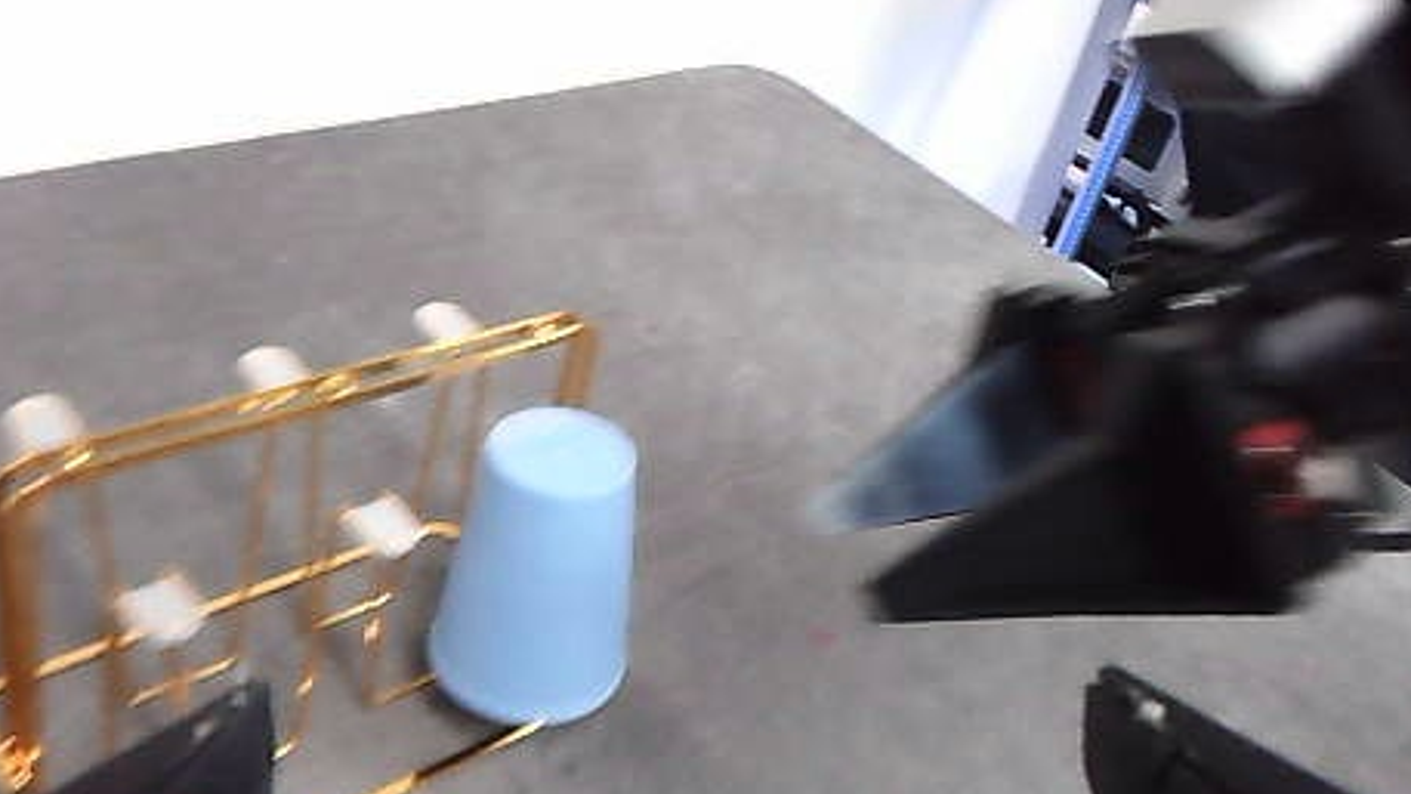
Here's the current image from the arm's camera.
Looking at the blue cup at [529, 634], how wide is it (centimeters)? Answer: 7.1 centimeters wide.
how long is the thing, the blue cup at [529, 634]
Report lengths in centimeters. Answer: That's around 13.3 centimeters.
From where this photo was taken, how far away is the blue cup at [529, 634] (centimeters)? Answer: It's about 55.2 centimeters away.
